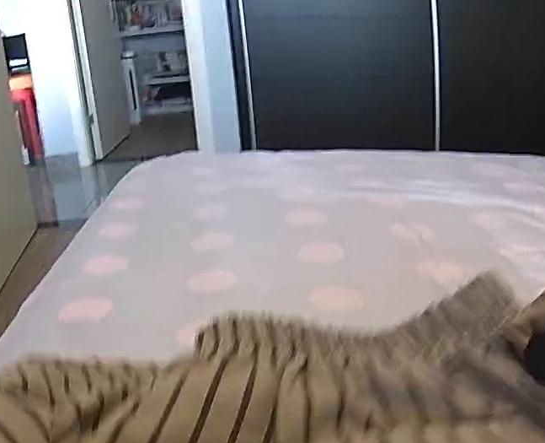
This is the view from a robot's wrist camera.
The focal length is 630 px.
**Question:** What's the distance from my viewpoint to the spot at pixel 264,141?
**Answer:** 247.2 centimeters from the camera.

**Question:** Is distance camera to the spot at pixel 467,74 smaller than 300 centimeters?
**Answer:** yes

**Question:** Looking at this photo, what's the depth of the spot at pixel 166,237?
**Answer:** 102.2 centimeters, roughly.

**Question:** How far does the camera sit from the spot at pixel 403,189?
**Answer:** 123.9 centimeters or so.

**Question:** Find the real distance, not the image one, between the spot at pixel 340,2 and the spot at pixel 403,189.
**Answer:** Roughly 130.4 centimeters.

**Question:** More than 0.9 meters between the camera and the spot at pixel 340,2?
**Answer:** yes

